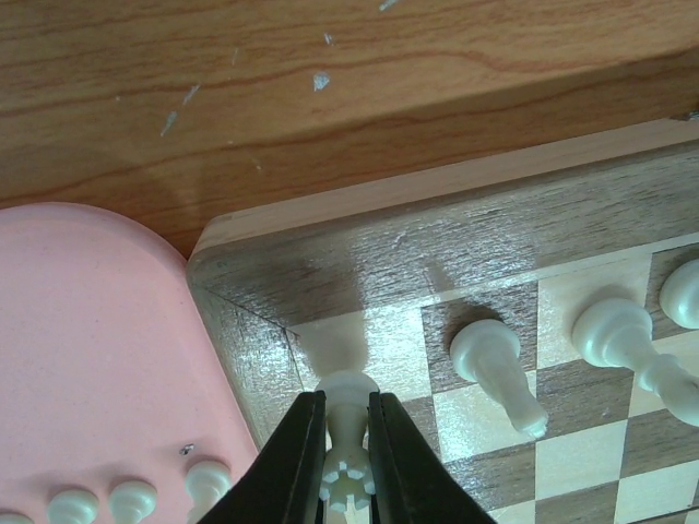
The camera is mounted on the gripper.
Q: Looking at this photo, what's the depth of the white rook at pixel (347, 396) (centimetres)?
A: 9.6
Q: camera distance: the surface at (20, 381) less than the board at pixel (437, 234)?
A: No.
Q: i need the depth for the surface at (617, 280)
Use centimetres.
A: 11.0
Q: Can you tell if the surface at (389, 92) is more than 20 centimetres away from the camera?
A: No.
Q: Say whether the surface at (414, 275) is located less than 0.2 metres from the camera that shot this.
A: Yes.
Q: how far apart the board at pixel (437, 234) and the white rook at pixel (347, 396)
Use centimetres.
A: 4.2
